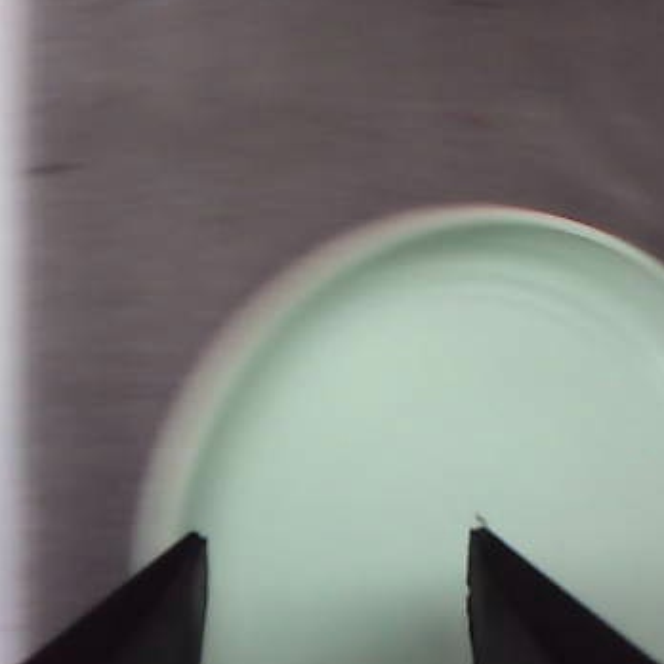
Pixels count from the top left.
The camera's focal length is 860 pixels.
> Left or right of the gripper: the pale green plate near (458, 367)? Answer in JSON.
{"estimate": "right"}
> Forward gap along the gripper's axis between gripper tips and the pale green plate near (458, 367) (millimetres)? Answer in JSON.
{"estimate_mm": 150}
